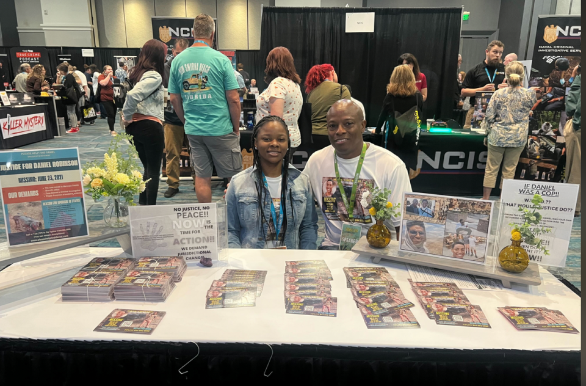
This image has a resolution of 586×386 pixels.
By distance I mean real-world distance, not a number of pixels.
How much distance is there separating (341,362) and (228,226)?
91cm

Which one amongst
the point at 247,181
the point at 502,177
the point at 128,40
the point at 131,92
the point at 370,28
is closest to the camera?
the point at 247,181

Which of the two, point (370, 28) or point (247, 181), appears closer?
point (247, 181)

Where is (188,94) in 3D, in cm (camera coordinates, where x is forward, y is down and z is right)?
(300, -75, -79)

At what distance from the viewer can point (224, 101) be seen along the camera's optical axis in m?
3.07

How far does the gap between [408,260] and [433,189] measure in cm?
338

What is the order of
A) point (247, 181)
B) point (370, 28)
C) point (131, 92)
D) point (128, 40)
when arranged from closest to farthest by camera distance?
point (247, 181)
point (131, 92)
point (370, 28)
point (128, 40)

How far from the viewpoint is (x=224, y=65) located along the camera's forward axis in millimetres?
2951

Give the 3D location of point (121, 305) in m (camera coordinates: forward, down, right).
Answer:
(1.22, 0.35, -0.53)

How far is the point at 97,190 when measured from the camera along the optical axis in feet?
4.90

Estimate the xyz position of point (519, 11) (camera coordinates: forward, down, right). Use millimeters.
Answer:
(9320, -4267, 5314)

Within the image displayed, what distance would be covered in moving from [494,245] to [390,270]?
387 millimetres

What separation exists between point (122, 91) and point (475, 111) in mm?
6913

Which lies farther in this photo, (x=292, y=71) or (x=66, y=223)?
(x=292, y=71)

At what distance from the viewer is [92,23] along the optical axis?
1325cm

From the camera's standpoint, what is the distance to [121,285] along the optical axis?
1.24 m

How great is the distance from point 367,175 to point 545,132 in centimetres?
385

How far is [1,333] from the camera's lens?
1.09m

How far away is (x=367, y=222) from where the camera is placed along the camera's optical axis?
1.83 m

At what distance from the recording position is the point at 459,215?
1.39 meters

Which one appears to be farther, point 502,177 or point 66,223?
point 502,177

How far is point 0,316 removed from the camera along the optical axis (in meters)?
1.17

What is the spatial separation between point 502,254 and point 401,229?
35cm
